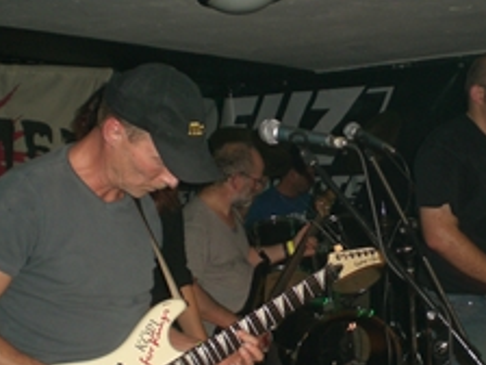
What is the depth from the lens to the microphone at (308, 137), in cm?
177.0
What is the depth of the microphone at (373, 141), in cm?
246.0
